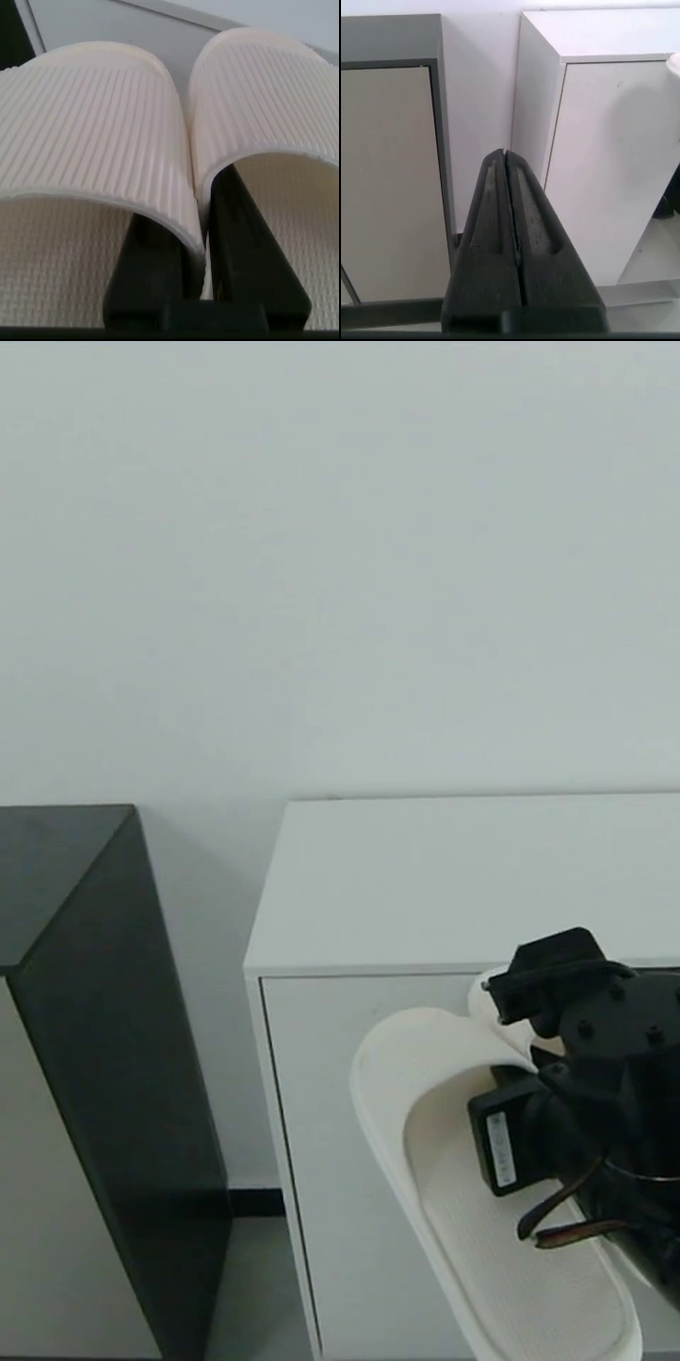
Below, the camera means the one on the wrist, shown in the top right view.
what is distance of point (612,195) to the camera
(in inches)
23.6 in
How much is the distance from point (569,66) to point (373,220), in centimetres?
41.8 cm
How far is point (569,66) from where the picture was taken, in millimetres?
413 mm
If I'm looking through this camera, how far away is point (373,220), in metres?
0.543 m
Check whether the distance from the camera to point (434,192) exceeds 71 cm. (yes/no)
no
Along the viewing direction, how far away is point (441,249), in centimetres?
62.7 cm
